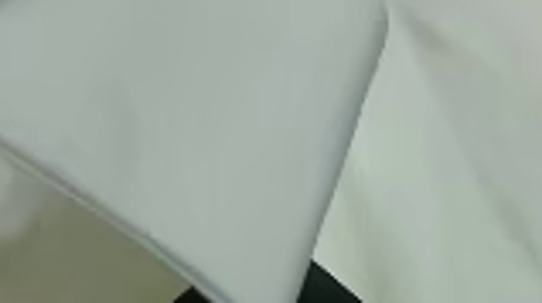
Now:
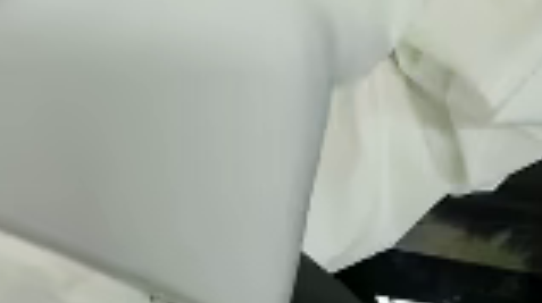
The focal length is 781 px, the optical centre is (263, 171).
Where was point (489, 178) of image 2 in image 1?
out of view
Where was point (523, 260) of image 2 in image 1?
out of view
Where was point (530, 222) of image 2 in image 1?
out of view
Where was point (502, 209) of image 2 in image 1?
out of view
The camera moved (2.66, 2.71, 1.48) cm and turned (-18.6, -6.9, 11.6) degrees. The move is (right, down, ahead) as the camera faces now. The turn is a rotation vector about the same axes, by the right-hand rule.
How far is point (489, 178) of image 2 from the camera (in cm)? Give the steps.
Match in image 1: out of view, so can't triangulate
Depth ≈ 41.7 cm
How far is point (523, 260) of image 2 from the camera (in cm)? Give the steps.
Match in image 1: out of view, so can't triangulate
Depth ≈ 49.1 cm
